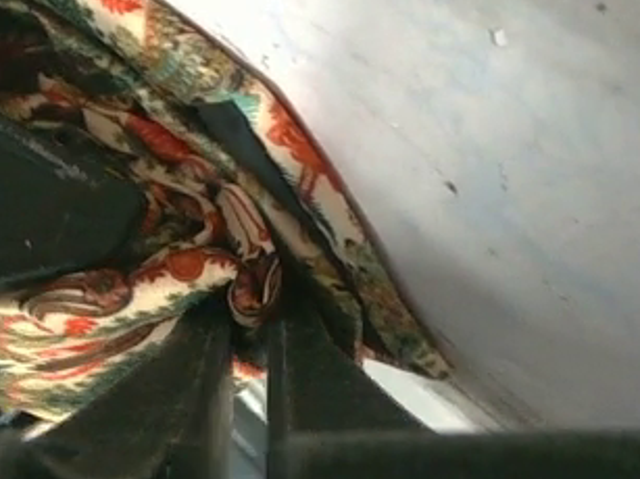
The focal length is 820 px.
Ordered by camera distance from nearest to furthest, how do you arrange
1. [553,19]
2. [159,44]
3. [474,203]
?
1. [553,19]
2. [474,203]
3. [159,44]

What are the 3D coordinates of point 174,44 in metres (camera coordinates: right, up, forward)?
(-0.020, 0.027, 0.110)

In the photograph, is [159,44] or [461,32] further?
[159,44]

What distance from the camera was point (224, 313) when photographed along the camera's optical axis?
123mm

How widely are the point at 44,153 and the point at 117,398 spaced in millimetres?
44

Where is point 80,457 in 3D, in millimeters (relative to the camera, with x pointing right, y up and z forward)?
(-21, -19, 72)

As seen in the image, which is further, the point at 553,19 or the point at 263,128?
the point at 263,128

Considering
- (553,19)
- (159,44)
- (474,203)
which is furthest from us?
(159,44)

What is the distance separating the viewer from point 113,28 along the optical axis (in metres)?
0.112

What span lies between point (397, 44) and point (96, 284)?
0.062m

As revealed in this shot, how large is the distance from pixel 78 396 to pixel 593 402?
0.258 feet

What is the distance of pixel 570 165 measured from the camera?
0.072 m

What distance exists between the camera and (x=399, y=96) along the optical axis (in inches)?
3.35

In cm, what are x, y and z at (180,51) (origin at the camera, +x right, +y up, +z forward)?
(-1.9, 2.6, 11.0)

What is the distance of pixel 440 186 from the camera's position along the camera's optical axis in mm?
92

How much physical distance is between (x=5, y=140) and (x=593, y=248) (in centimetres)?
8.3

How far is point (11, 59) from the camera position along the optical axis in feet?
0.420

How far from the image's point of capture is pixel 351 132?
0.099m

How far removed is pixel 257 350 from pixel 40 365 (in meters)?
0.034

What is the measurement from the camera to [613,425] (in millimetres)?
103

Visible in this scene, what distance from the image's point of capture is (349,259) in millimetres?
119

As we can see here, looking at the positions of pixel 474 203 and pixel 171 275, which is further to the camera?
pixel 171 275
